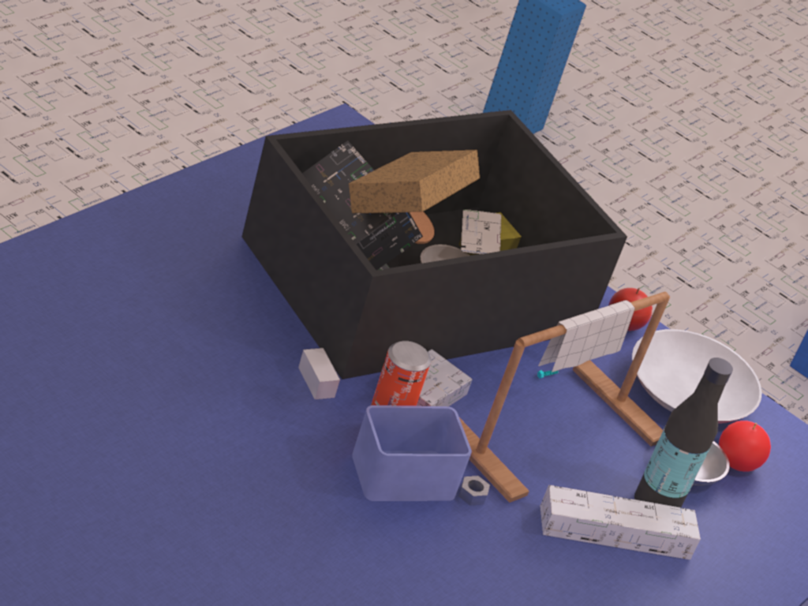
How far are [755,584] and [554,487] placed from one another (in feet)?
0.895

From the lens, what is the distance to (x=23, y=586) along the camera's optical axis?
1882mm

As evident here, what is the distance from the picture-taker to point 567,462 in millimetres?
2252

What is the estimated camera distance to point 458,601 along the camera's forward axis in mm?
2019

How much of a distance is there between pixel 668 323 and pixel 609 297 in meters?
1.088

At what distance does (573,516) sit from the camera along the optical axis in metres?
2.121

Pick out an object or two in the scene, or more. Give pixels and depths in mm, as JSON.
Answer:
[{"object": "card", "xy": [480, 232], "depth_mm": 2502}, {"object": "box", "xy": [413, 181], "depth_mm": 2213}]

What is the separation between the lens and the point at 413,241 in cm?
230.9

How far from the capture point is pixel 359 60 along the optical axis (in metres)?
4.126

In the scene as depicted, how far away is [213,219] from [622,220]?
158.9 cm

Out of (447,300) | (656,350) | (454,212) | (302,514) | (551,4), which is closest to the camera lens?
(302,514)

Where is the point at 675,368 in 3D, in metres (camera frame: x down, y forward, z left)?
(0.091, 2.455, -0.375)

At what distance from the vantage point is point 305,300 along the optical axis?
232.1cm

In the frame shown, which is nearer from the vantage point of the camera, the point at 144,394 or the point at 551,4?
the point at 144,394

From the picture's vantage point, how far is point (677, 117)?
4.287 m

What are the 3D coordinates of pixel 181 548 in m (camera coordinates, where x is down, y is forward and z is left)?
(0.273, 1.978, 0.248)

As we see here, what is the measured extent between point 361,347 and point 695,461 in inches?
17.25

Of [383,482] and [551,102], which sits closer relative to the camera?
[383,482]
